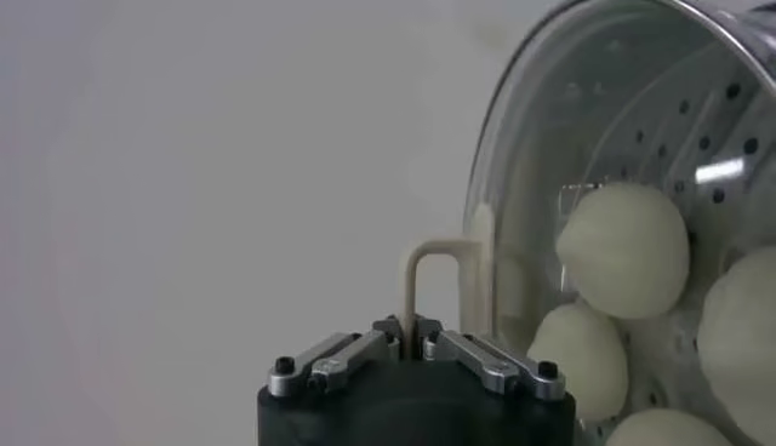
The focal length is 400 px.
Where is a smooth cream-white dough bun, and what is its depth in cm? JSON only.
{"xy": [623, 250], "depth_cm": 19.7}
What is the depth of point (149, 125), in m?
0.503
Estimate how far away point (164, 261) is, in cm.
50.4
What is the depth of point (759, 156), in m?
0.183
